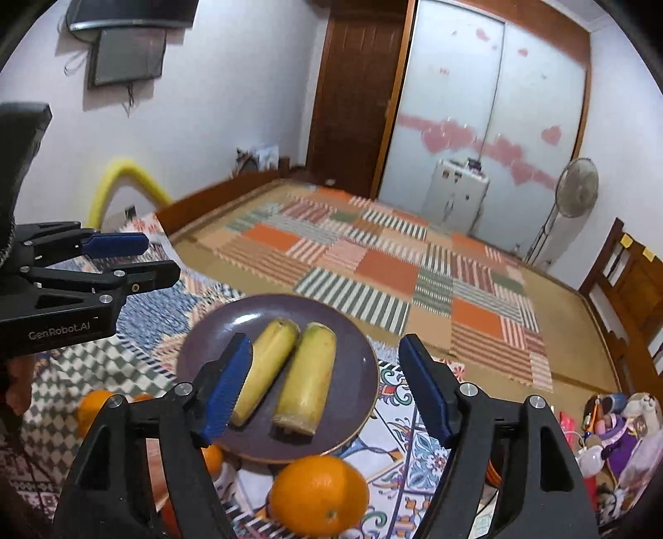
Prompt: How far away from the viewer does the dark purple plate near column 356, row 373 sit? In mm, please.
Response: 236 mm

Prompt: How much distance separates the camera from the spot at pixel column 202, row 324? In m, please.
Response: 0.248 m

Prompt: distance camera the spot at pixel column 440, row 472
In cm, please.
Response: 16.7 cm

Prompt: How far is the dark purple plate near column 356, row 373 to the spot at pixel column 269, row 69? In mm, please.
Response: 2267 mm

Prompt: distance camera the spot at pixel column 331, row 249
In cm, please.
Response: 81.2 cm

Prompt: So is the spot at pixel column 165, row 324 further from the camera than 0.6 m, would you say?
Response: nope

